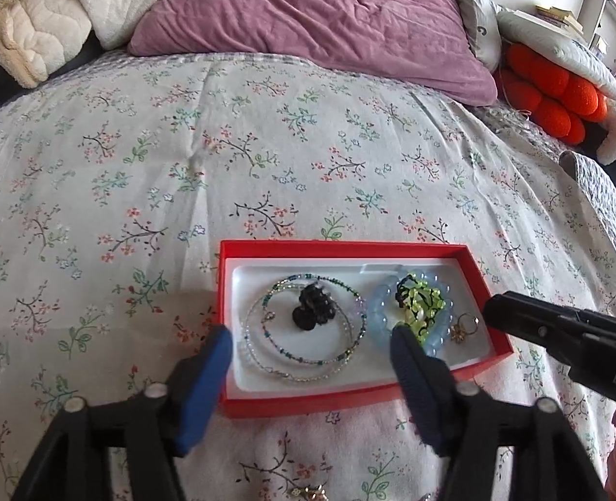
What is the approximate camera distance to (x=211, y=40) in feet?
1.372

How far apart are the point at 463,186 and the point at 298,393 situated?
0.328 meters

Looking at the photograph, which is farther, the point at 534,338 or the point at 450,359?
the point at 450,359

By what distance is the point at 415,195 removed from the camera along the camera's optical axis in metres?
0.305

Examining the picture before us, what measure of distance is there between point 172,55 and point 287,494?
62.0cm

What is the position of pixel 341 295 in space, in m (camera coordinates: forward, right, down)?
(0.183, 0.021, 0.028)

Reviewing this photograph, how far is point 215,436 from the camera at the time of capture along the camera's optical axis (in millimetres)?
143

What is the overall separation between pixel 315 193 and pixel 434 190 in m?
0.145

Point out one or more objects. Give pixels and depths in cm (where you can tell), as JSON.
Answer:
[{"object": "green-and-black bracelet", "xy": [422, 297]}, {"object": "beaded necklace", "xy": [322, 363]}, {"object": "black hair clip", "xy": [313, 311], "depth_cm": 16.3}, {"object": "purple pillow", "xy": [322, 13], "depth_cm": 43.9}, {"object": "red box", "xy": [303, 402], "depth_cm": 12.6}, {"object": "blue bead bracelet", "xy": [383, 302]}]

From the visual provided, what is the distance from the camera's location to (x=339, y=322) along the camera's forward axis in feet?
0.566

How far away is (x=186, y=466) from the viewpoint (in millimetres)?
126

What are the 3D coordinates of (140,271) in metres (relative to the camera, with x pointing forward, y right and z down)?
(0.196, -0.124, 0.015)

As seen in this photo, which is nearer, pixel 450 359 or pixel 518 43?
pixel 450 359

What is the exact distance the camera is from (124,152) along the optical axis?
0.261 meters

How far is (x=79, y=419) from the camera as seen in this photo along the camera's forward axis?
0.168 ft

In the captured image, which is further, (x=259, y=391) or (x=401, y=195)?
(x=401, y=195)

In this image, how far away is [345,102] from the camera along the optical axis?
351 millimetres

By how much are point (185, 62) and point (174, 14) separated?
14.8 centimetres
